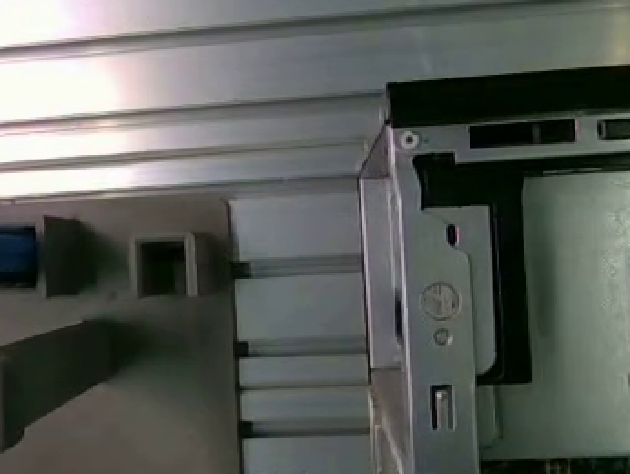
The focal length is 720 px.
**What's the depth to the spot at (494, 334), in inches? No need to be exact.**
about 7 in

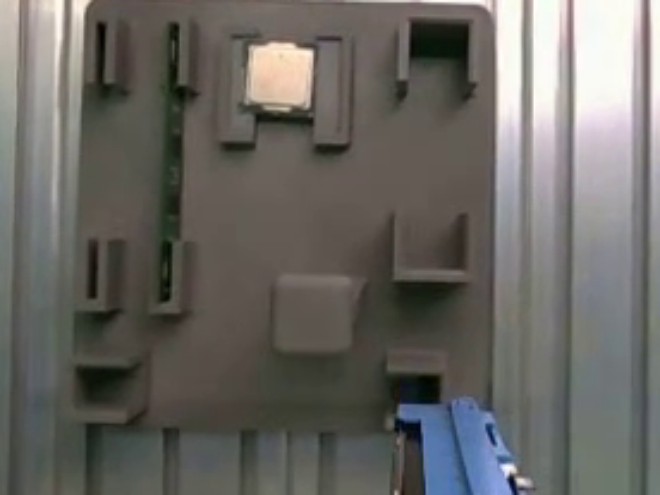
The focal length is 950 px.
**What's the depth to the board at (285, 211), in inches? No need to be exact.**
about 19 in

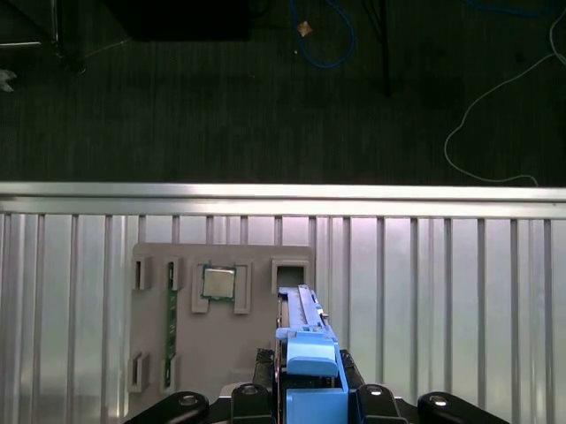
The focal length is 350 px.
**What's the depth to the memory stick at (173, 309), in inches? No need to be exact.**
about 15 in

